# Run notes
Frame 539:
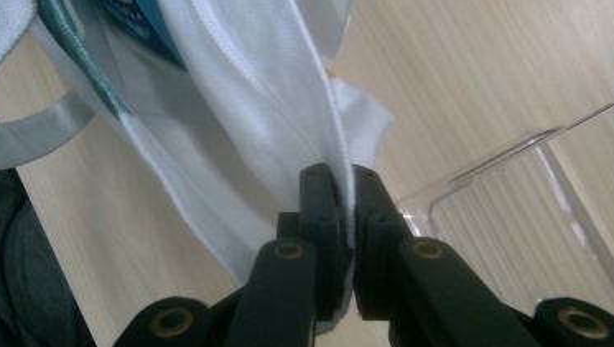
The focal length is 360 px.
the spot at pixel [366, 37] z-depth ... 30.4 centimetres
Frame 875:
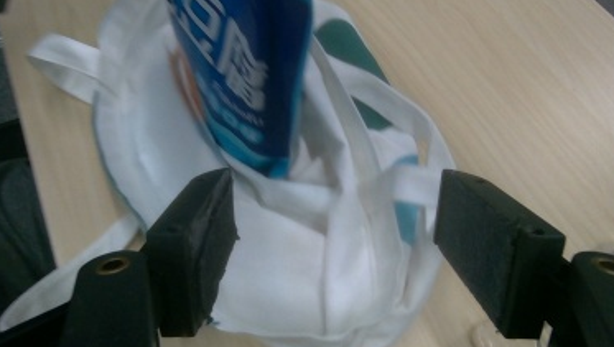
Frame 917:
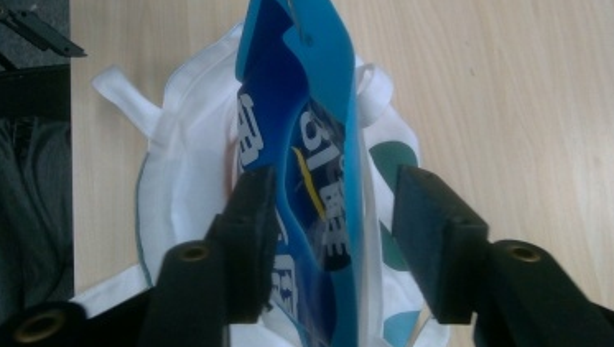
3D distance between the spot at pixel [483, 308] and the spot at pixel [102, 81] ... 28.6 centimetres
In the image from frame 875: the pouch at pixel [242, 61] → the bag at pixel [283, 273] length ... 14.5 centimetres
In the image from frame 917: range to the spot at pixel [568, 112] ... 37.3 centimetres
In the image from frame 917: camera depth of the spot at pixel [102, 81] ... 26.5 centimetres
